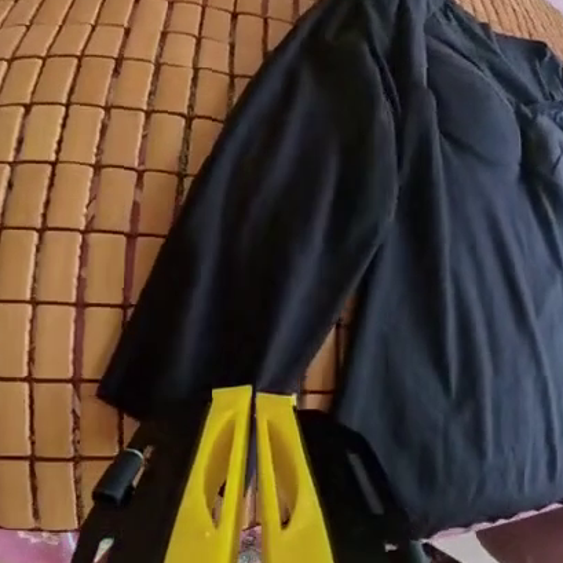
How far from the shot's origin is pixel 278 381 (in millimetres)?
216

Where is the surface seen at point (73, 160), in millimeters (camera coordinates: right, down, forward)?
(-124, -81, 218)

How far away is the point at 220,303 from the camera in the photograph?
222mm

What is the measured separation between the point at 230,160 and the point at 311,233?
0.07 meters

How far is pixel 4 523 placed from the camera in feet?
0.51

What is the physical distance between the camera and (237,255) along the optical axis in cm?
23.2

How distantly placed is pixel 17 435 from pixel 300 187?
224 millimetres

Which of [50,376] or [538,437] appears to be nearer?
[50,376]

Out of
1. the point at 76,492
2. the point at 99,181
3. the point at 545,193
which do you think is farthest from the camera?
the point at 545,193

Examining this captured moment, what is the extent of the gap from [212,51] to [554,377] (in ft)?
1.35

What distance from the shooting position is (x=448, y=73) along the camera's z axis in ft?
1.09

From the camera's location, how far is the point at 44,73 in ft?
0.74

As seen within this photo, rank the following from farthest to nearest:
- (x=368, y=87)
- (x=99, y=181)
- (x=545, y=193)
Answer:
(x=545, y=193) > (x=368, y=87) > (x=99, y=181)

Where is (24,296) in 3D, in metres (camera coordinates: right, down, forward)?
(-0.143, 0.001, 0.191)

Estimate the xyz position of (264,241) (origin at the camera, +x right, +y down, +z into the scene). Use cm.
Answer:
(-1.0, -2.4, 23.7)

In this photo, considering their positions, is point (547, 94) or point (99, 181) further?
point (547, 94)

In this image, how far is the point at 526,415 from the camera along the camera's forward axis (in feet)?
0.97

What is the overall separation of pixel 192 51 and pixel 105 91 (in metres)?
0.07

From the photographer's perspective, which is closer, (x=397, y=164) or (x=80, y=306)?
(x=80, y=306)

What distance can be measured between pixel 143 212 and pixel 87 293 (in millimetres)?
59

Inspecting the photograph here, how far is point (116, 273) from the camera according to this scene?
214mm

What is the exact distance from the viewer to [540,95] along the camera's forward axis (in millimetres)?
428

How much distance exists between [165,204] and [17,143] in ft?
0.35
